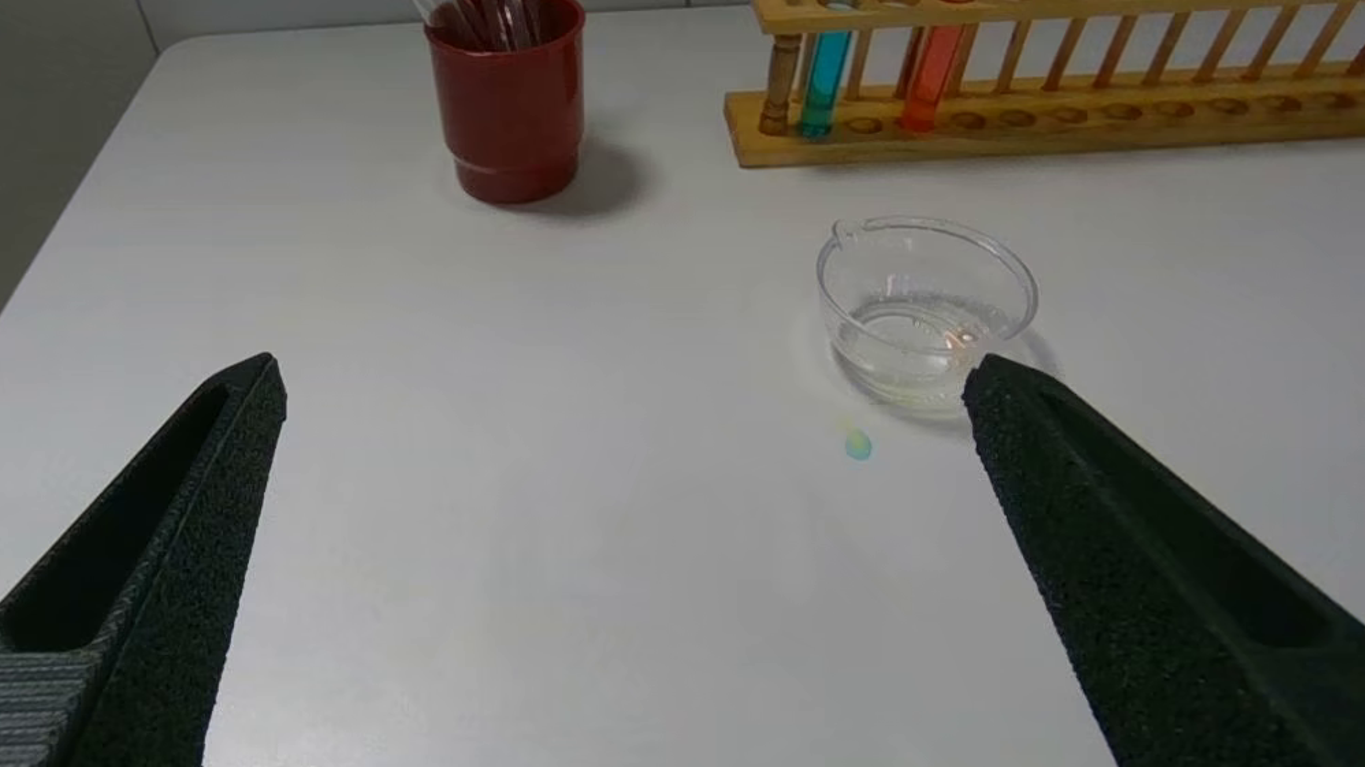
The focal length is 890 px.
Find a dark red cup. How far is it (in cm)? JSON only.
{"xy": [510, 92], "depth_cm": 43.6}
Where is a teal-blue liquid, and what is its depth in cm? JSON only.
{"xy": [832, 41], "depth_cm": 45.8}
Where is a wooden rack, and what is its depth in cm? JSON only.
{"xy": [1306, 96], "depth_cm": 49.4}
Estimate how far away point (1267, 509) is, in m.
0.331
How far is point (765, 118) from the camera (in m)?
0.500
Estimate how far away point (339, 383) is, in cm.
39.9
